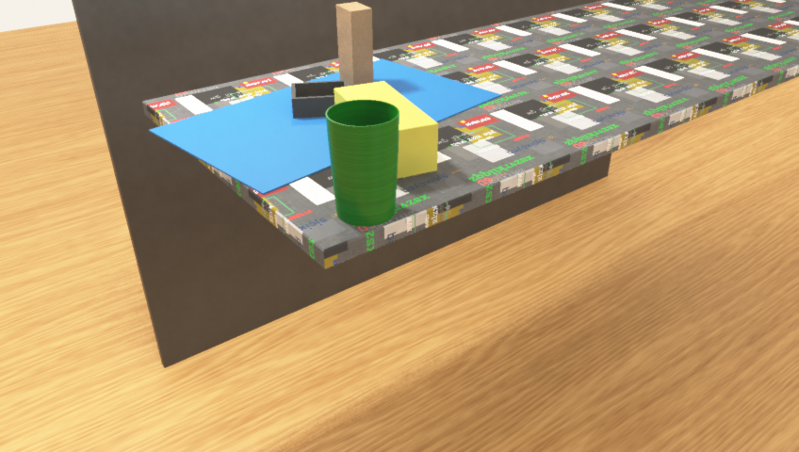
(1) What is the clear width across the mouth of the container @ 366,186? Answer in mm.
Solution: 81 mm
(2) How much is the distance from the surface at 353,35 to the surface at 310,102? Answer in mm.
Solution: 157 mm
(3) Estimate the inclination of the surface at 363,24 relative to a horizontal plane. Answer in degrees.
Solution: 90°
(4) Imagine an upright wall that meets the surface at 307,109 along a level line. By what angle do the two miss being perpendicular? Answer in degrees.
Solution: 90°
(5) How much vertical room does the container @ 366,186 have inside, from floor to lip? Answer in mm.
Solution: 125 mm
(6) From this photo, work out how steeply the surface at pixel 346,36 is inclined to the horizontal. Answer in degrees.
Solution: 90°
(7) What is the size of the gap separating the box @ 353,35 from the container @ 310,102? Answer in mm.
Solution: 33 mm
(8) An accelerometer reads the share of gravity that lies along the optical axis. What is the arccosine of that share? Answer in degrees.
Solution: 59°
